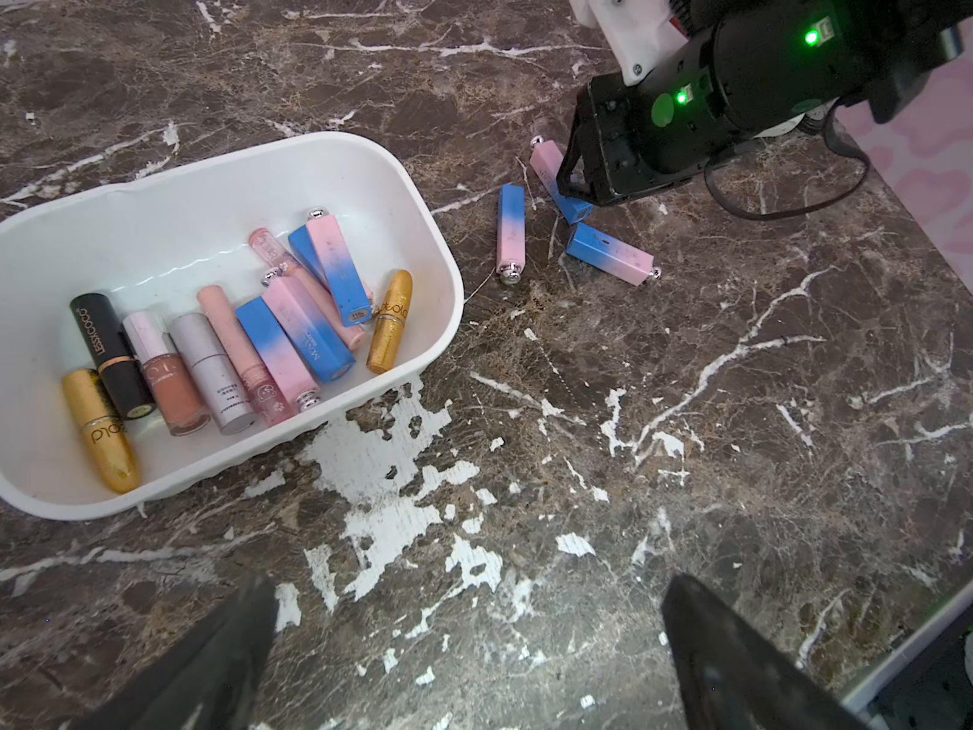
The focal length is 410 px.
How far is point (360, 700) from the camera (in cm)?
23.2
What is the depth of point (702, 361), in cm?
34.3
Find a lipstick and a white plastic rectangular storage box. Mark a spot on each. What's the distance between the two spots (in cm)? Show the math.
Lipstick: at (92, 310), depth ≈ 25.2 cm
White plastic rectangular storage box: at (149, 239), depth ≈ 26.3 cm
Offset across the image ≈ 5.2 cm
Depth offset = 26.3 − 25.2 = 1.1 cm
Distance = √(offset across the image² + depth offset²) = √(5.2² + 1.1²) = 5.3 cm
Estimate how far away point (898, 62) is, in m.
0.15
